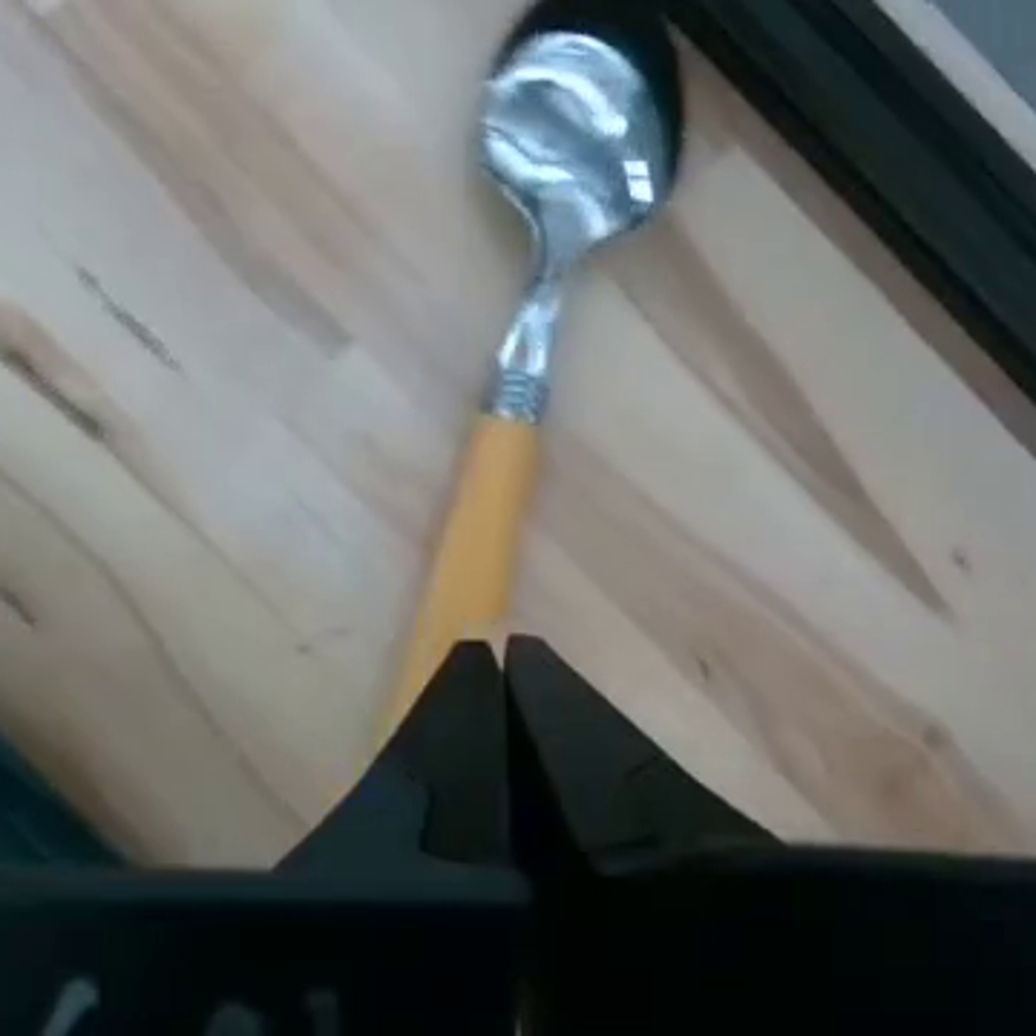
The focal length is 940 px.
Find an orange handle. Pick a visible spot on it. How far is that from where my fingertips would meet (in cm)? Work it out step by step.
Where the fingertips would meet: at (477, 689), depth: about 10.9 cm
Orange handle: at (464, 608), depth: about 19.6 cm
Forward = object depth - fingertip depth = 19.6 - 10.9 = 8.7 cm
Right of the fingertips: about 0.6 cm
Down from the fingertips: about -0.2 cm
Distance = sqrt(forward^2 + right^2 + down^2) = sqrt(8.7^2 + 0.6^2 + (-0.2)^2) = 8.7 cm
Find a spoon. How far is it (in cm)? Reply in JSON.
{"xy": [585, 105], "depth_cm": 19.7}
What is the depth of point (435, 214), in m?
0.205
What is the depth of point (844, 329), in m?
0.210
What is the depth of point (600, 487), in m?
0.205
